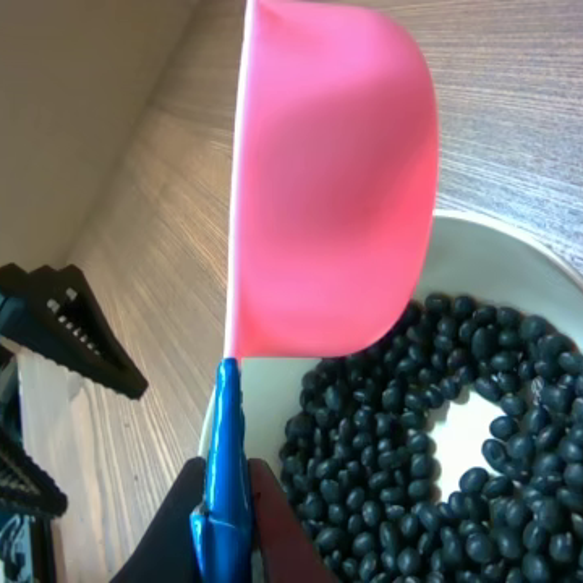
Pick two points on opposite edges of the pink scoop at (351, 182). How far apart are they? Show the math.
Actual size ~ 3.8 cm
Endpoints: (234, 177), (435, 187)
Size in the image = sqrt((435 - 234)**2 + (187 - 177)**2) = 201 px
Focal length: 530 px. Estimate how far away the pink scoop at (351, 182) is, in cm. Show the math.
Distance from the camera = focal length * actual size / size in the image = 530 * 3.8 / 201 = 10.0 cm
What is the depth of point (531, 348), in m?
0.19
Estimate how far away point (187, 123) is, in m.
0.68
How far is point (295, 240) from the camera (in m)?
0.10
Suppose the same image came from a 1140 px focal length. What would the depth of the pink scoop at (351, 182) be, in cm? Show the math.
Distance from the camera = focal length * actual size / size in the image = 1140 * 3.8 / 201 = 21.6 cm
